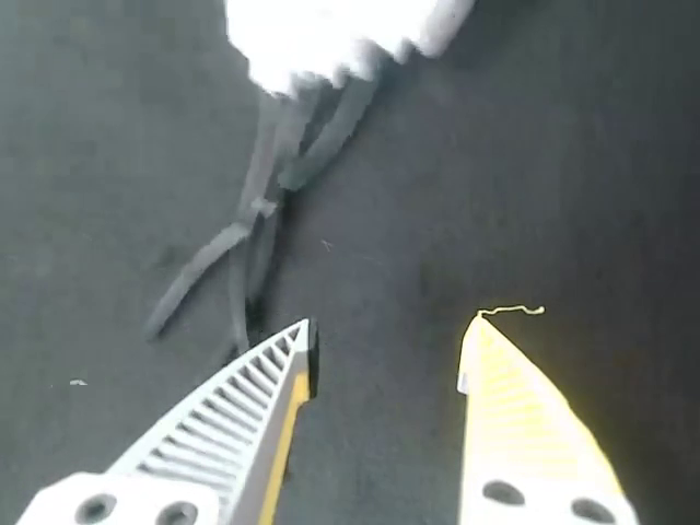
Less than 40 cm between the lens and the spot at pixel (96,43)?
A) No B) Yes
B) Yes
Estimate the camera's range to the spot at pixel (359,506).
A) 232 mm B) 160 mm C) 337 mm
B) 160 mm
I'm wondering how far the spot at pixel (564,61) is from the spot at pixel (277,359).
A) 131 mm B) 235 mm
A) 131 mm
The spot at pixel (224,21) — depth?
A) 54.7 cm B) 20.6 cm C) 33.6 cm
B) 20.6 cm
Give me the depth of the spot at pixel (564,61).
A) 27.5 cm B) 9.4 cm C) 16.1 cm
C) 16.1 cm
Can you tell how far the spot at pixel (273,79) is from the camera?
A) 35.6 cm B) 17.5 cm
B) 17.5 cm
